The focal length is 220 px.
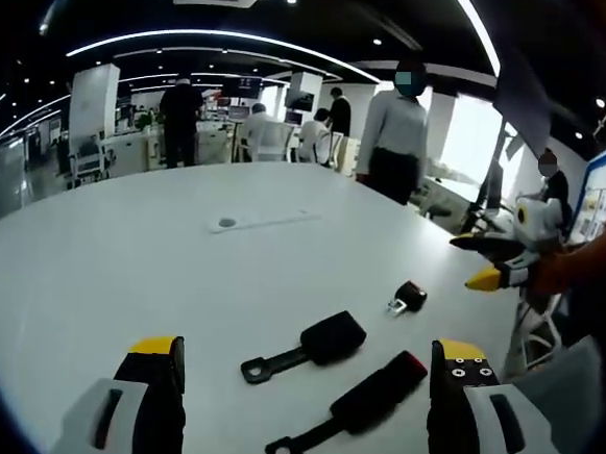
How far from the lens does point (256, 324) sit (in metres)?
0.271

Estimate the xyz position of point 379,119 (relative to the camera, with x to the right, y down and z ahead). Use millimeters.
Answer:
(439, -630, 1120)

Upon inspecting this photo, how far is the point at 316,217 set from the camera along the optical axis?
0.591 m

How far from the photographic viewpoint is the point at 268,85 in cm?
530.6

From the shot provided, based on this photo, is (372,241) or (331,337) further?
(372,241)

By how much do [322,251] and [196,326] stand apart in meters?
0.287

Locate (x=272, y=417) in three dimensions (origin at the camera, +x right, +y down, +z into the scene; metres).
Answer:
(-0.032, 0.196, 0.164)

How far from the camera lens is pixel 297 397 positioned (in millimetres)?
190

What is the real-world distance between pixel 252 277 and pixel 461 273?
0.523 metres

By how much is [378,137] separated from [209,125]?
7.481 ft

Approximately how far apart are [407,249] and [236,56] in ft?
19.738

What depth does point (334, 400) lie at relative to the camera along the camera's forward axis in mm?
190

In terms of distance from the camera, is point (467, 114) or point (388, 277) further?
point (467, 114)

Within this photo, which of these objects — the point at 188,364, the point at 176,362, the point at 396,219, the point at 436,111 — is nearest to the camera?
the point at 176,362

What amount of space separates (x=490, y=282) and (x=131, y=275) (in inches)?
21.43

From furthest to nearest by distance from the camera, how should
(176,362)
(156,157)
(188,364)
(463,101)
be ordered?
1. (463,101)
2. (156,157)
3. (188,364)
4. (176,362)

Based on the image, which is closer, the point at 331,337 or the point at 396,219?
the point at 331,337

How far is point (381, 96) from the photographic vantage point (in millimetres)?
1079

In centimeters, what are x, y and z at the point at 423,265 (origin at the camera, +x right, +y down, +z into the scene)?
(29.6, 9.1, 47.7)

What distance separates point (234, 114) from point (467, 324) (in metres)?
3.571

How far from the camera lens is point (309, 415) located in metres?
0.170

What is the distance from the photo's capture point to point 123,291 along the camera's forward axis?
251 millimetres

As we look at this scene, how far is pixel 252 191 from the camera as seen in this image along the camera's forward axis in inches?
26.71
